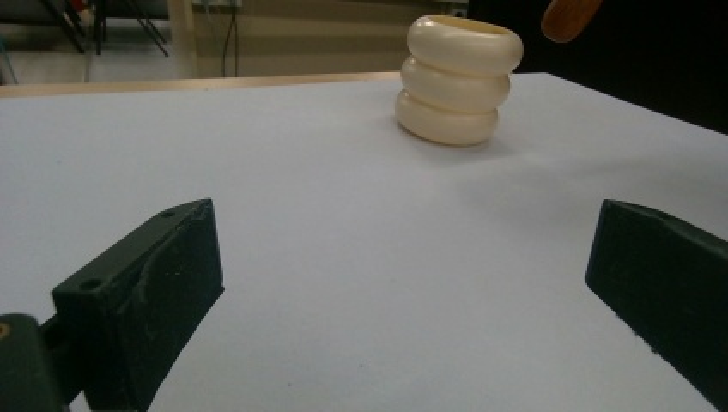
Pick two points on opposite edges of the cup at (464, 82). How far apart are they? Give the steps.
Actual span: about 10.1 cm
Edges: (400, 70), (509, 92)
Apparent span = sqrt((509 - 400)^2 + (92 - 70)^2) = 111 px
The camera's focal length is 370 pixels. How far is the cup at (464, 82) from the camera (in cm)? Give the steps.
Depth = focal length * actual span / apparent span = 370 * 10.1 / 111 = 33.7 cm
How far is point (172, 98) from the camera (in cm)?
36.2
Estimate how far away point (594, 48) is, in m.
0.795
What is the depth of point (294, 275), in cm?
19.3
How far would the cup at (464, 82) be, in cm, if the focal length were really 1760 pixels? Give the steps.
Depth = focal length * actual span / apparent span = 1760 * 10.1 / 111 = 160.1 cm
